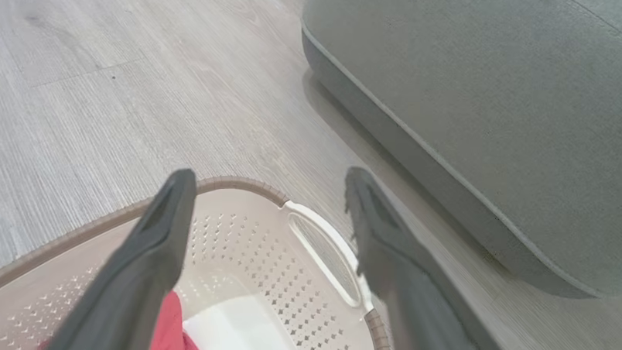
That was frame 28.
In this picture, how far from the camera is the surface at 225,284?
0.448 m

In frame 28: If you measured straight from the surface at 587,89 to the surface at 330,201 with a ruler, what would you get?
0.339 m

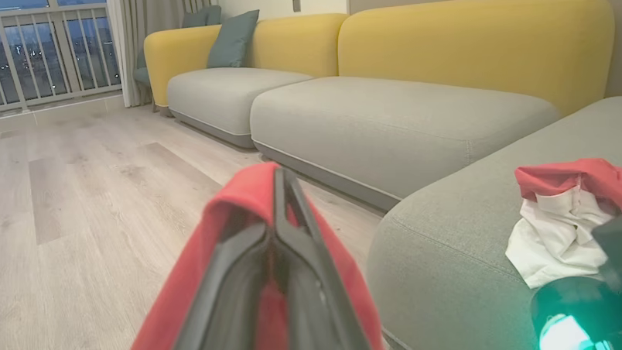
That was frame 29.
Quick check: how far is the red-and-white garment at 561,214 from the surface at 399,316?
0.332 m

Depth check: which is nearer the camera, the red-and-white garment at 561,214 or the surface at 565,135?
The red-and-white garment at 561,214

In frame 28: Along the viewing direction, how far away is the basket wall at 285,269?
0.404 m

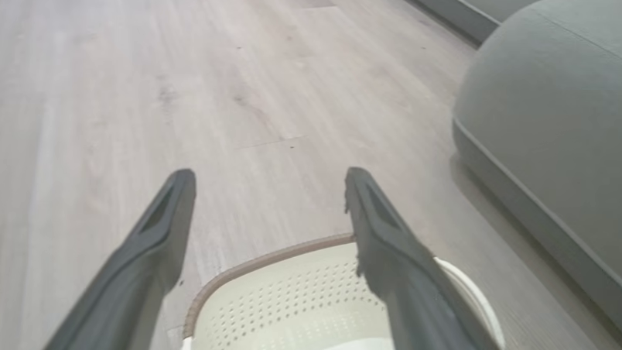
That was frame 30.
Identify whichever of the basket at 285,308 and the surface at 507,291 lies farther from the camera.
The surface at 507,291

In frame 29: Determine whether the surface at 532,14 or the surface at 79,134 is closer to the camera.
The surface at 532,14

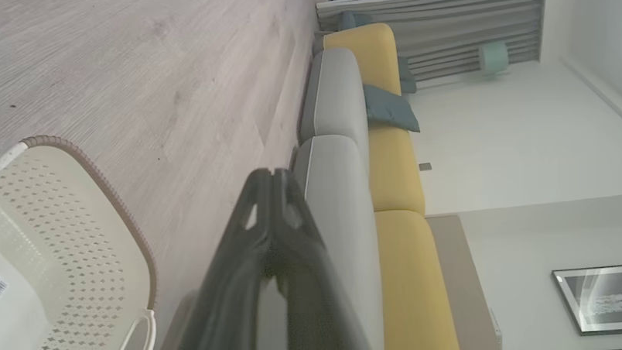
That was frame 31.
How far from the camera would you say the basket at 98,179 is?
0.459 m

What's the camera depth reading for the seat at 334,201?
1.668 m

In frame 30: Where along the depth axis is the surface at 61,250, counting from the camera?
0.577 m

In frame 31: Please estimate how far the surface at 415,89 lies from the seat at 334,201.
2.723 m

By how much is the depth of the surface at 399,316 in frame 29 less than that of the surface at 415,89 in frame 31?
3.278 m

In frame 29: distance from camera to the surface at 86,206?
1.617 m

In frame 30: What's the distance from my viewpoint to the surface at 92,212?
0.630 m

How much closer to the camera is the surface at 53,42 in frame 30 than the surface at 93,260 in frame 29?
0.258 m

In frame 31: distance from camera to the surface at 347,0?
3.879 m

